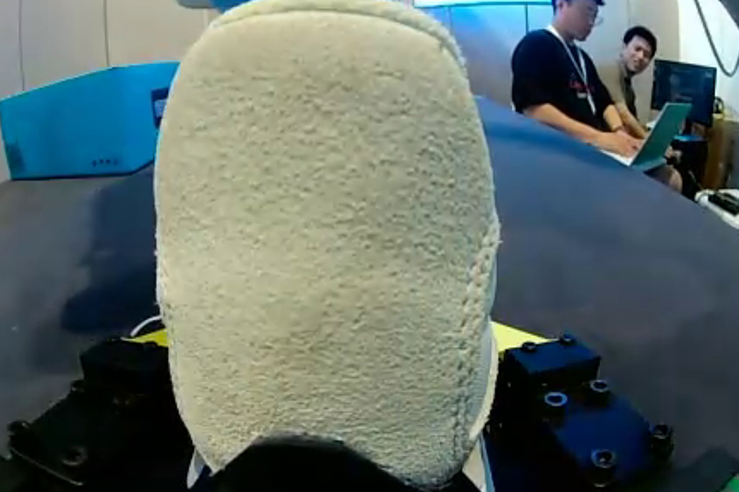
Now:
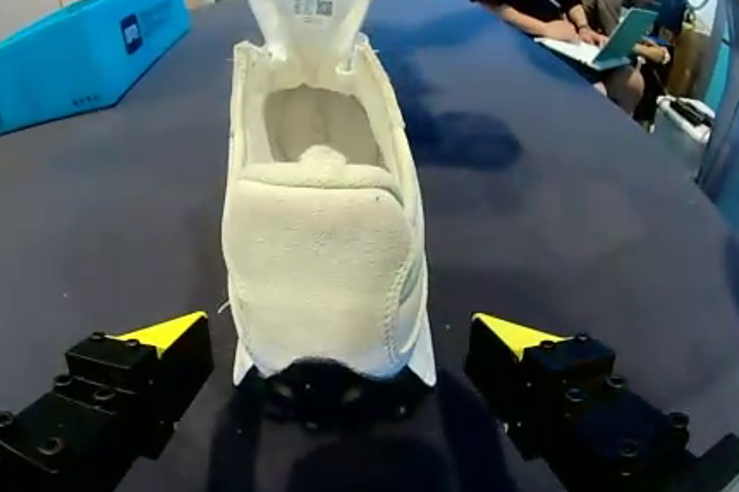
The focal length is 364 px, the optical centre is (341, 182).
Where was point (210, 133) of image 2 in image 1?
hidden
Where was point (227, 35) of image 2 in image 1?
hidden
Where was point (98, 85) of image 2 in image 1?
[120, 150]
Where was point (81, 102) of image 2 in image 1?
[102, 164]
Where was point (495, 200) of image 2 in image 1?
[546, 285]
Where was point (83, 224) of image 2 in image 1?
[65, 270]
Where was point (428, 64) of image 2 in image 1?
hidden
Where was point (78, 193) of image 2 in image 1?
[71, 242]
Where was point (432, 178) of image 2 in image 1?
hidden
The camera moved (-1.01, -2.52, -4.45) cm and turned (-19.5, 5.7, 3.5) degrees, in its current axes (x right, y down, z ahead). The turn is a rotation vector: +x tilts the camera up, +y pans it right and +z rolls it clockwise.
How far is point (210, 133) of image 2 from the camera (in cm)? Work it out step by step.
In image 1: hidden, so can't triangulate
Depth by eye ≈ 33.2 cm
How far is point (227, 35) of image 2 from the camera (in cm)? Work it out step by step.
In image 1: hidden, so can't triangulate
Depth by eye ≈ 60.7 cm
